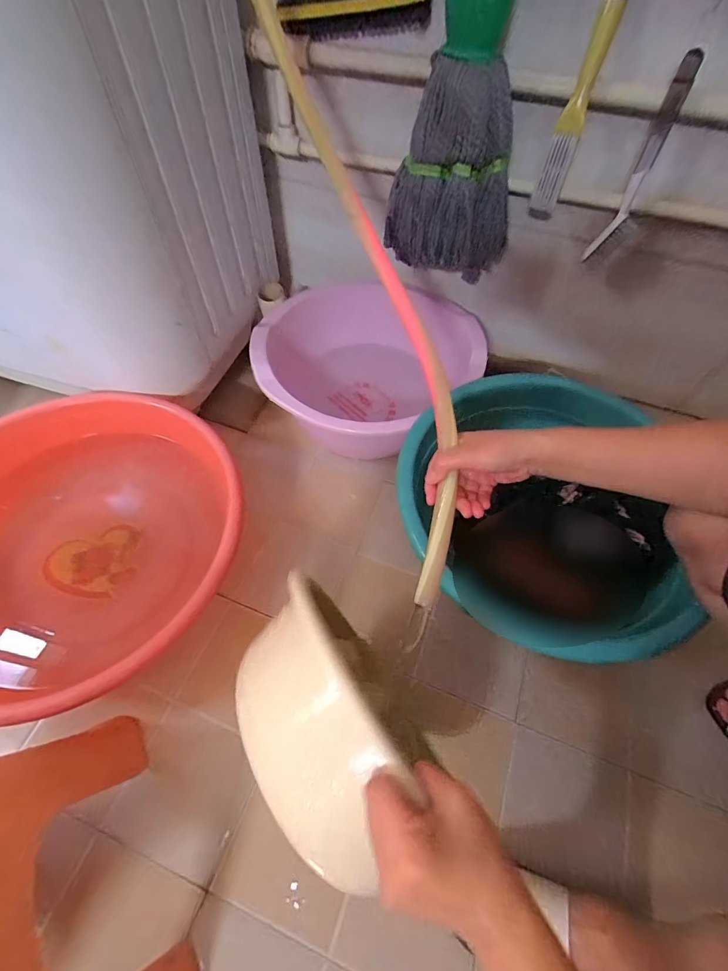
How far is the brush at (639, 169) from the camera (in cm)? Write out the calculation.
Opposite edges: (698, 47), (591, 257)
Real span across the view ≈ 32.4 cm
Apparent span = √((698 − 591)² + (257 − 47)²) = 236 px
Focal length ≈ 420 px
Distance from the camera = focal length × real span / apparent span = 420 × 32.4 / 236 = 57.7 cm
